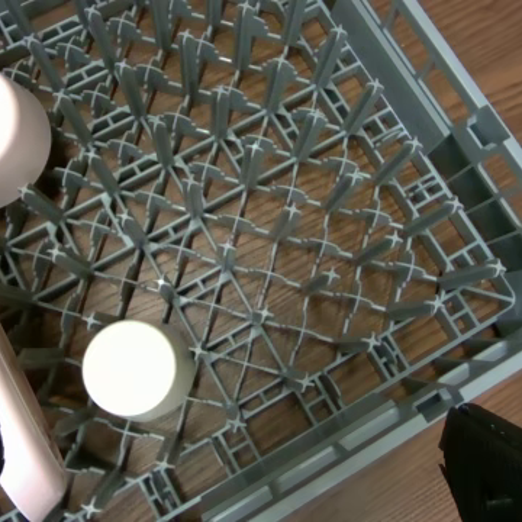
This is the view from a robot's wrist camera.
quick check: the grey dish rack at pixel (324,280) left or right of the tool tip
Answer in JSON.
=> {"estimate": "right"}
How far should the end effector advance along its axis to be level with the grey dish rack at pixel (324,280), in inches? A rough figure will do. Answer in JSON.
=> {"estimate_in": 10}
